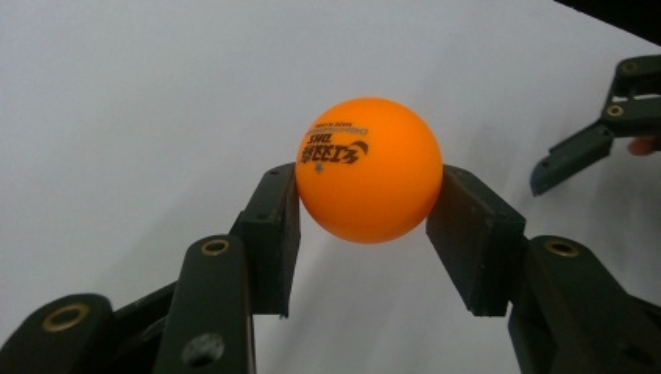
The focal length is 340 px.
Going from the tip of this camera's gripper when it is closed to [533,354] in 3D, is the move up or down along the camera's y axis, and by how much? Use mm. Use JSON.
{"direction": "down", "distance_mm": 30}

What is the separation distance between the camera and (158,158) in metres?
0.17

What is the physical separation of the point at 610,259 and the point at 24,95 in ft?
1.09

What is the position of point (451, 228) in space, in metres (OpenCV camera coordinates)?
(0.031, 0.011, 0.087)

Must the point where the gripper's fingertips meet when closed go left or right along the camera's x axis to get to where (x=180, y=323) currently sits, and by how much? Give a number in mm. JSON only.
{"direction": "left", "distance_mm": 33}

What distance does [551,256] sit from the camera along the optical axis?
0.07 meters

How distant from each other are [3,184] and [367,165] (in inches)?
7.21

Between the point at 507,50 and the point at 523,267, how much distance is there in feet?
0.79

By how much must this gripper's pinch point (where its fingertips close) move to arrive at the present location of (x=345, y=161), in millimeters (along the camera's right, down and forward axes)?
(-7, -7, -41)

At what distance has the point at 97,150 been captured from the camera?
0.565 feet

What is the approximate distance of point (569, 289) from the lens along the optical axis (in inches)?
2.25

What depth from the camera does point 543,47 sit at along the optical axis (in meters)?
0.26

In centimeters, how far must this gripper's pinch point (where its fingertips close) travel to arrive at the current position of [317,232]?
6.5

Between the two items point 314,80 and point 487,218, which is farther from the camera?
point 314,80

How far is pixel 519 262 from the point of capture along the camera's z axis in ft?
0.23

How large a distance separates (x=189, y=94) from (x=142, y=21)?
69 millimetres

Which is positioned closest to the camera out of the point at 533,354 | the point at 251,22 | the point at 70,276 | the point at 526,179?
the point at 533,354

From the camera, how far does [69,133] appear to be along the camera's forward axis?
174 mm

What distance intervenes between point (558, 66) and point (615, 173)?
0.304 ft

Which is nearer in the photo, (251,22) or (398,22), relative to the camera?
(251,22)

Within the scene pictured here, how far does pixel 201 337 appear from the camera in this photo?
0.05 metres

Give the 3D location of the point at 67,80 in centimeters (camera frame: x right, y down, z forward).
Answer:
(-14.7, -6.0, 18.8)

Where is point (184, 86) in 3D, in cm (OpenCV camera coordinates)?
(-8.6, -5.9, 19.8)

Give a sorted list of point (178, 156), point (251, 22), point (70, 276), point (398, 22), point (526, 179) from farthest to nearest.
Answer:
point (398, 22) > point (251, 22) > point (526, 179) > point (178, 156) > point (70, 276)

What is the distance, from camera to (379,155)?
7.1 cm

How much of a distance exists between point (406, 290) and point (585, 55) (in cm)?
24.9

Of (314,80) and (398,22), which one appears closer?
(314,80)
